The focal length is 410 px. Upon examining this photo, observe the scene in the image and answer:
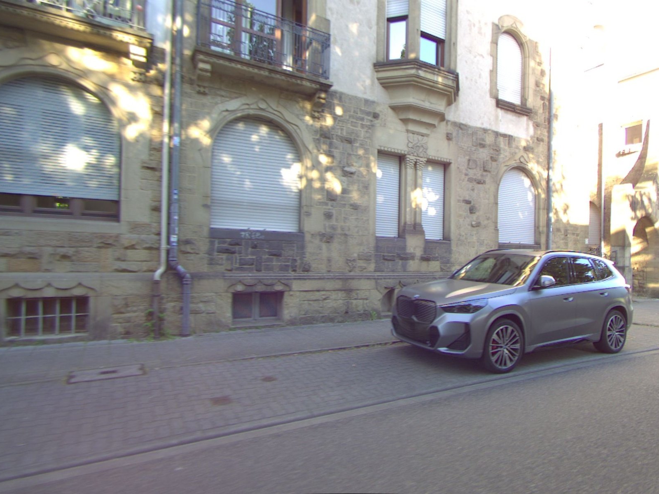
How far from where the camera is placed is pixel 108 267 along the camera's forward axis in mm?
6714

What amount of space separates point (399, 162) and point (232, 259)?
4.47m

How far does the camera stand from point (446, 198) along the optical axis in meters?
10.1

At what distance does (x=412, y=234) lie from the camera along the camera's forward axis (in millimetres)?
9436

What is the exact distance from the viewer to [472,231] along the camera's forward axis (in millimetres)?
10364

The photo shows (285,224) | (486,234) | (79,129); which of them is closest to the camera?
(79,129)

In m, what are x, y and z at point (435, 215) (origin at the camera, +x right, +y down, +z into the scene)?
(2.71, -0.78, 10.15)

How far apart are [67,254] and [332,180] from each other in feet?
15.6

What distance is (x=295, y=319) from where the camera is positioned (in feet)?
26.3

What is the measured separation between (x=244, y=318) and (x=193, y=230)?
1.84m

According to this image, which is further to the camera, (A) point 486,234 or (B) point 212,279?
(A) point 486,234

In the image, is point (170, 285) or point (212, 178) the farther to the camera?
point (212, 178)

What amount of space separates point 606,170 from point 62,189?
19.1 metres

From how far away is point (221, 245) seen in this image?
24.7 ft

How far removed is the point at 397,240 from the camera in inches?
366

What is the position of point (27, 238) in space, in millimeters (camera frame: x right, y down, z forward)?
(-4414, -118, 6265)

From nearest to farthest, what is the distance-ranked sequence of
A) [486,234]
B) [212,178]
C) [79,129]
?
1. [79,129]
2. [212,178]
3. [486,234]

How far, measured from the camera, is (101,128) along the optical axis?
6851 mm

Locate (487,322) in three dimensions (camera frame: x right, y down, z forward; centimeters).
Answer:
(204, 94, 511)

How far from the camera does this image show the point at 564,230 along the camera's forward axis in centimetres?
1216

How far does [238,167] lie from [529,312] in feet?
18.4

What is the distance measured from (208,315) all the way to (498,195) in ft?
27.0
